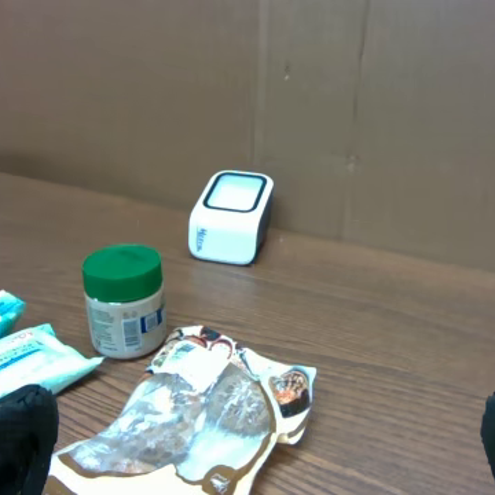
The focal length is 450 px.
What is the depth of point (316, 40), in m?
0.568
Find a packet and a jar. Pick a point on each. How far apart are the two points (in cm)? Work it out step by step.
Packet: pixel (24, 359), depth ≈ 34.4 cm
Jar: pixel (121, 268), depth ≈ 36.9 cm
Gap in the image plane ≈ 9.7 cm
Depth gap = 36.9 − 34.4 = 2.5 cm
Distance = √(gap in the image plane² + depth gap²) = √(9.7² + 2.5²) = 10.0 cm
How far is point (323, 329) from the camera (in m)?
0.448
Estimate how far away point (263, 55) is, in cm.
60.5
